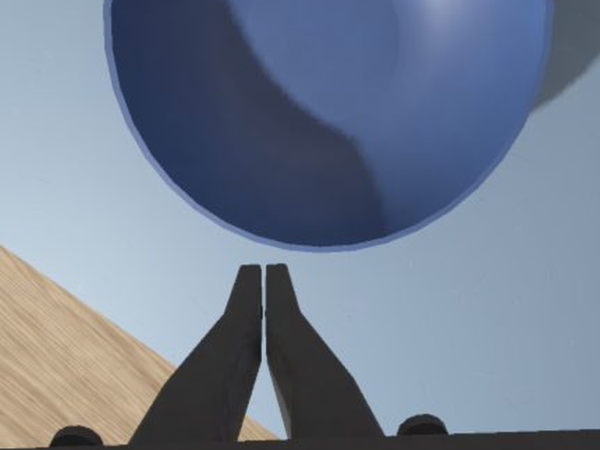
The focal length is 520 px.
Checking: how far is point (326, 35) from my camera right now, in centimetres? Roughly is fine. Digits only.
24
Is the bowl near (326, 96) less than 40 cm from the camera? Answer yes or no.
Yes
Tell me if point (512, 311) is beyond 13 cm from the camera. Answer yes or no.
Yes
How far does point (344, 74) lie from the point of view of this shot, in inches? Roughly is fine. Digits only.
10
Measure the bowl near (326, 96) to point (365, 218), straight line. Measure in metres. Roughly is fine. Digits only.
0.06
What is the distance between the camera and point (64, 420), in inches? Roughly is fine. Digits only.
54
